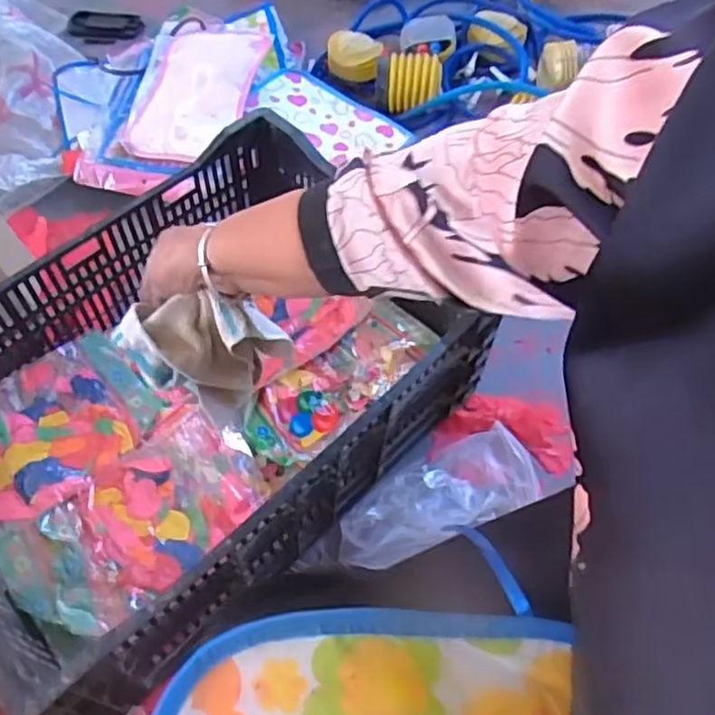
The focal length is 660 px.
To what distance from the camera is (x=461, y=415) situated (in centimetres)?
86.4

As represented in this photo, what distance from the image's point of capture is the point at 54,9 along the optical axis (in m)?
1.441

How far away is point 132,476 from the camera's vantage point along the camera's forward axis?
713 mm

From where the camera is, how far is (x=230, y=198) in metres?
0.875

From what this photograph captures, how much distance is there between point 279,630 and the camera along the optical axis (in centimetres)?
28.2

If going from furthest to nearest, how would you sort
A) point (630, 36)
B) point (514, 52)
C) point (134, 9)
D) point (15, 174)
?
point (134, 9)
point (514, 52)
point (15, 174)
point (630, 36)

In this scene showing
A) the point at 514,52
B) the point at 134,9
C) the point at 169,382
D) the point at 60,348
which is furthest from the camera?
the point at 134,9

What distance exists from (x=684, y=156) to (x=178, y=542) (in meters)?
0.607

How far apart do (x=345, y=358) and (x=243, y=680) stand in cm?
54.9

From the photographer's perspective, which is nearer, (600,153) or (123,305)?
(600,153)

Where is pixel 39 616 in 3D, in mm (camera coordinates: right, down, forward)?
(-319, 258, 631)

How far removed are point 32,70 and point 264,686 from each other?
1.254 metres

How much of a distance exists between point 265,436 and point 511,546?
0.432 m

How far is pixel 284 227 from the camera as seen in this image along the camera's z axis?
451 millimetres

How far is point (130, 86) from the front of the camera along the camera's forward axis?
1.125 m

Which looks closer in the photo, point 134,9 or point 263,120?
point 263,120

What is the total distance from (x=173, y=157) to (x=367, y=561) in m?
0.693

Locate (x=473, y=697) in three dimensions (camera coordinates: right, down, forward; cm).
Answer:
(4.9, 14.9, 30.0)

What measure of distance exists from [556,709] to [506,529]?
10.1cm

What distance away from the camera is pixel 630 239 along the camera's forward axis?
228mm

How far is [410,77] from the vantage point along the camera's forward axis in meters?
1.161

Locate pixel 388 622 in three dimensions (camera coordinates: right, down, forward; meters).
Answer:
(0.012, 0.116, 0.295)

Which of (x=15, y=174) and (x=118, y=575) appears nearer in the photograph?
(x=118, y=575)
